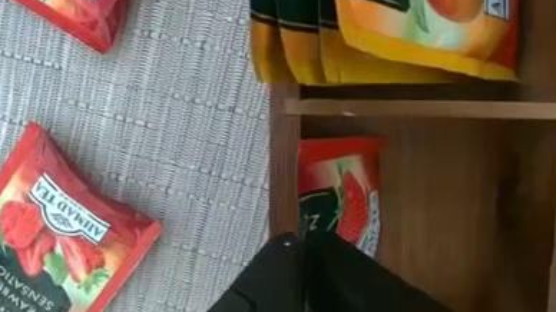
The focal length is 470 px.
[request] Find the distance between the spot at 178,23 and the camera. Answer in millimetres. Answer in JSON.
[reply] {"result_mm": 168}
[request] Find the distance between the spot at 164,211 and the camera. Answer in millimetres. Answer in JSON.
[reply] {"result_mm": 178}
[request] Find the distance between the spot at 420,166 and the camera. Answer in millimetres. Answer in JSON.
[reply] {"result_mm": 147}
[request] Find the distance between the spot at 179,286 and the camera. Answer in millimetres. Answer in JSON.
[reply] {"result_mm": 181}
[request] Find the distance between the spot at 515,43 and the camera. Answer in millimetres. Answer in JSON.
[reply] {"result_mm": 126}
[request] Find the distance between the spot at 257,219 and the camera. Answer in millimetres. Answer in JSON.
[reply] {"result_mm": 175}
